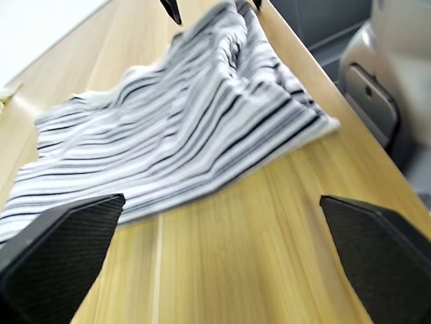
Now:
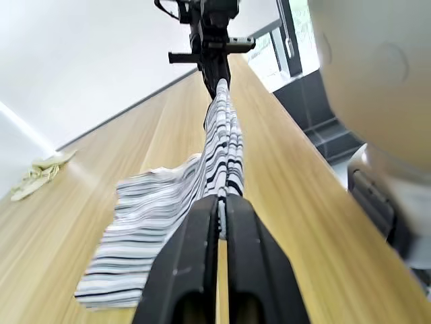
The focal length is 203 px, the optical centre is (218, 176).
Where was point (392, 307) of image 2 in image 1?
hidden
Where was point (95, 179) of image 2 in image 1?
[36, 112]
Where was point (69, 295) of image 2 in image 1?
hidden
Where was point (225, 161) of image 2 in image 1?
moved
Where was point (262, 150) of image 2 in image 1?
hidden
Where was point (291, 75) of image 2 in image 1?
out of view
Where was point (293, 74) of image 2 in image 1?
out of view
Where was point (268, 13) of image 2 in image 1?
out of view
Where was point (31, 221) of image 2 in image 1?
out of view
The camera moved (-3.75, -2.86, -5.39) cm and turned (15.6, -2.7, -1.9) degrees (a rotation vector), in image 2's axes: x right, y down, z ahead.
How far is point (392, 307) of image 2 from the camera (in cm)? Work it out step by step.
Match in image 1: hidden, so can't triangulate
Estimated depth ≈ 12.7 cm
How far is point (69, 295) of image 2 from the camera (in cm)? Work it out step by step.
Match in image 1: hidden, so can't triangulate
Estimated depth ≈ 25.5 cm
